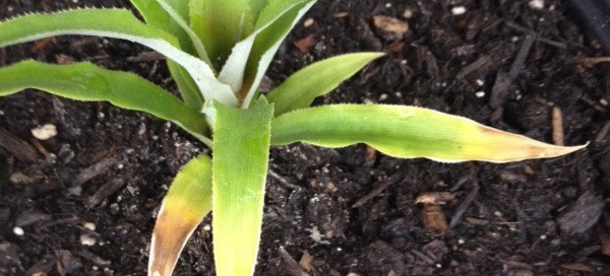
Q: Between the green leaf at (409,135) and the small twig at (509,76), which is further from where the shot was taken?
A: The small twig.
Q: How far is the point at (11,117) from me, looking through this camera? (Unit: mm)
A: 540 millimeters.
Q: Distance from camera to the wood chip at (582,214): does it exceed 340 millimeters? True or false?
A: True.
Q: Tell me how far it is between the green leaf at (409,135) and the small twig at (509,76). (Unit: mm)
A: 128 millimeters.
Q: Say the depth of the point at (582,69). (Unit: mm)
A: 575 millimeters.
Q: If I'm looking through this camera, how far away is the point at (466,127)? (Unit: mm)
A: 473 millimeters.
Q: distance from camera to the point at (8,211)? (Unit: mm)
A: 522 millimeters.
